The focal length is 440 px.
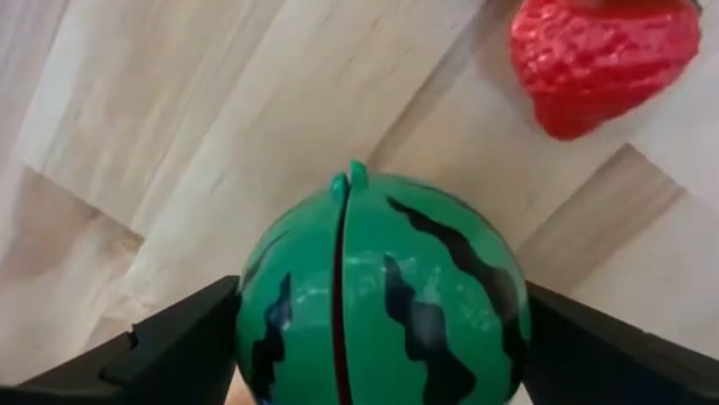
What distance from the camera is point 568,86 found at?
0.09m

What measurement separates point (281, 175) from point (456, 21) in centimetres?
5.8

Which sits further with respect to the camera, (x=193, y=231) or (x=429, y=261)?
(x=193, y=231)

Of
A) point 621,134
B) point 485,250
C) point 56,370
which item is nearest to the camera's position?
point 56,370

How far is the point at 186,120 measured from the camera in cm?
11.7

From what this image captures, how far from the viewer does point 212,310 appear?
8.3 centimetres

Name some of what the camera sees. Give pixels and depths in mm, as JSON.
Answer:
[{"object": "small toy watermelon", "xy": [382, 314], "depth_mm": 75}]

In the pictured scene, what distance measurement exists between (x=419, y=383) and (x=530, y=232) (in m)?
0.07

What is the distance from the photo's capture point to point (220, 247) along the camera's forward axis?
0.13 meters

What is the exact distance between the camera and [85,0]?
0.11m

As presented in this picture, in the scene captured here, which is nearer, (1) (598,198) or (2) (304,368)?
(2) (304,368)

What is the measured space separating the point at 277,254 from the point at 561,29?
68 mm

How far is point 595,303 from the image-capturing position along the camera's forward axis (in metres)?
0.13

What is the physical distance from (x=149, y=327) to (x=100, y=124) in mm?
72

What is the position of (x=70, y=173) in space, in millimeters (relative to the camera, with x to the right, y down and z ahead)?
(-85, -8, 124)

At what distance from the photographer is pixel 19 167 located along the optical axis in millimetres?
123

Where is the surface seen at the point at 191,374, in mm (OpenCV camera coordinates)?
(-29, 30, 73)

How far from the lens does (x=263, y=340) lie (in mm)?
81
